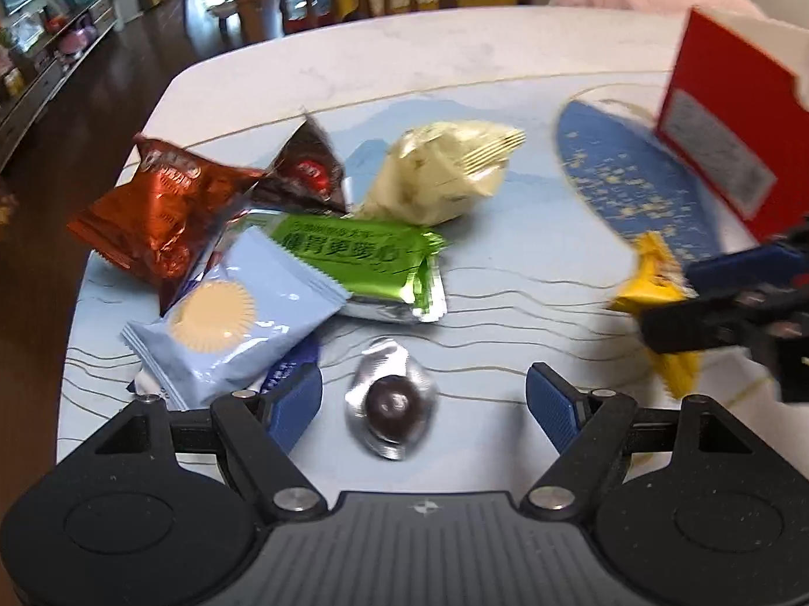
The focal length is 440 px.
(1) How wide do my fingers need to spread to hold the silver-wrapped chocolate at (392, 394)?
(a) 1.9 cm
(b) 3.5 cm
Solution: (b)
(2) Say the depth of the silver-wrapped chocolate at (392, 394).
(a) 15.8 cm
(b) 11.2 cm
(c) 22.3 cm
Solution: (a)
(3) The light blue packet is how far from the camera?
(a) 5.9 cm
(b) 9.8 cm
(c) 16.3 cm
(d) 27.1 cm
Solution: (c)
